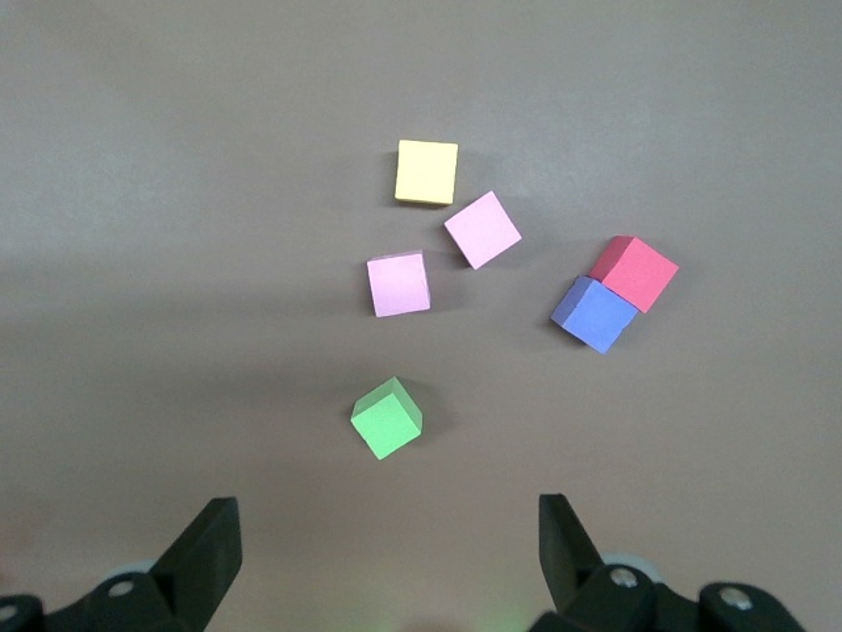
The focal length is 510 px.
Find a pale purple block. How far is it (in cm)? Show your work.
Position in the image: (396, 275)
Endpoints: (394, 256), (403, 313)
Size in the image = sqrt((403 - 394)^2 + (313 - 256)^2) = 58 px
True size: about 6.3 cm
Distance from the camera = focal length * true size / size in the image = 510 * 6.3 / 58 = 55.4 cm
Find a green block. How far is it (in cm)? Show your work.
Position in the image: (387, 415)
Endpoints: (370, 392), (404, 444)
Size in the image = sqrt((404 - 370)^2 + (444 - 392)^2) = 62 px
True size: about 7.4 cm
Distance from the camera = focal length * true size / size in the image = 510 * 7.4 / 62 = 60.9 cm
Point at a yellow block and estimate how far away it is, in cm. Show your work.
Position in the image: (425, 163)
Endpoints: (424, 201), (428, 142)
Size in the image = sqrt((428 - 424)^2 + (201 - 142)^2) = 59 px
True size: about 6.0 cm
Distance from the camera = focal length * true size / size in the image = 510 * 6.0 / 59 = 51.9 cm
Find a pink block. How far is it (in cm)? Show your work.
Position in the image: (480, 229)
Endpoints: (459, 245), (506, 214)
Size in the image = sqrt((506 - 459)^2 + (245 - 214)^2) = 56 px
True size: about 5.9 cm
Distance from the camera = focal length * true size / size in the image = 510 * 5.9 / 56 = 53.7 cm
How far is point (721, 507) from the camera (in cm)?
64.7
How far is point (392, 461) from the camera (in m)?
0.658
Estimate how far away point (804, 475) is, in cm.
63.4
